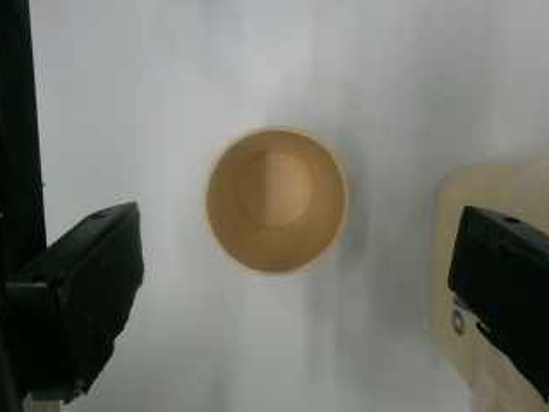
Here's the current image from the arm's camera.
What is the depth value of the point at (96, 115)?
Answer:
257 mm
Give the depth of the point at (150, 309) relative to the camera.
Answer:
278 mm
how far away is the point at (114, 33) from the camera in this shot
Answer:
250 mm
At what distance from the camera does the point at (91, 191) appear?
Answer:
265 mm
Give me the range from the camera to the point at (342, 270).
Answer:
274 mm
